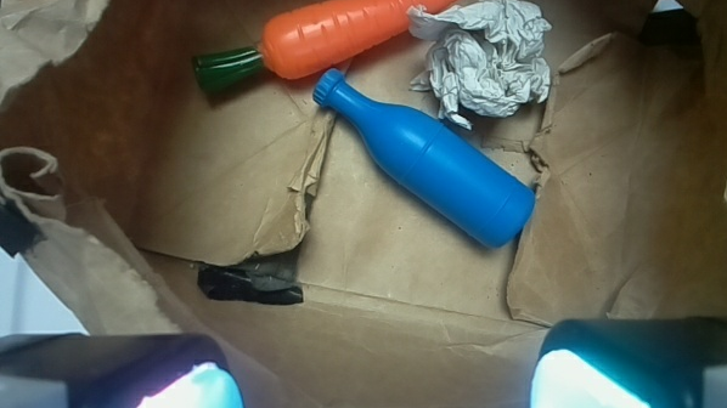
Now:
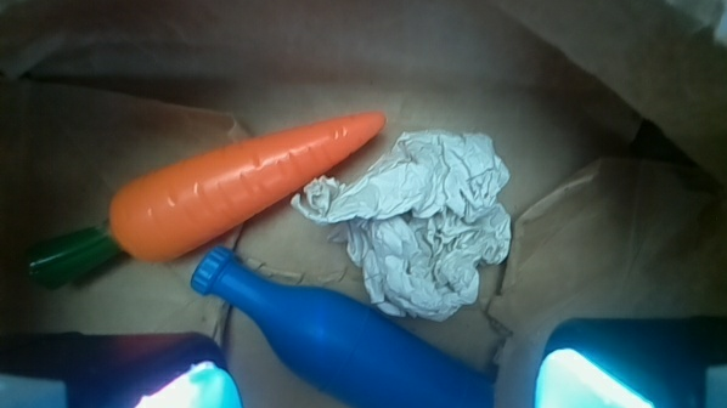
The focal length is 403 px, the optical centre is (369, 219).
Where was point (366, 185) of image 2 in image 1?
[456, 10]
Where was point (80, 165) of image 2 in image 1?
[228, 18]
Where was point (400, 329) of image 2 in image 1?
[466, 140]
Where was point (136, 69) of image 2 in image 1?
out of view
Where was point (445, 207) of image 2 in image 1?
[507, 39]
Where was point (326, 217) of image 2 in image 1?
[431, 19]
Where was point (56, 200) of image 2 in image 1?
[205, 42]
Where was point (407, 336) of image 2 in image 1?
[471, 146]
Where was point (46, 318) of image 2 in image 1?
[182, 131]
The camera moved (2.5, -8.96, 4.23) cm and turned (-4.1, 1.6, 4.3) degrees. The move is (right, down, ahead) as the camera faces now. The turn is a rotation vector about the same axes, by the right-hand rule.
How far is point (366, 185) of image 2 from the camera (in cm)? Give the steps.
Same point in image 1: (456, 10)
Lens distortion: small
Corrected for the turn = (456, 10) rotated by (4.1, -1.6, -4.3) degrees = (430, -33)
Parallax in y = -33 - 185 = -218 px
Pixels from centre = -33 - 219 = -252 px
Depth = (focal length · move down - pixels from centre · move ahead) / parallax = (403 · (-8.96) - (-252) · 4.23) / (-218) = (-3610.88 - (-1065.96)) / (-218) = -2544.92 / (-218) = 11.7 cm
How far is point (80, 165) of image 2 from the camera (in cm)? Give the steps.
Same point in image 1: (228, 18)
Lens distortion: too large to triangulate
Depth by eye ≈ 14.6 cm
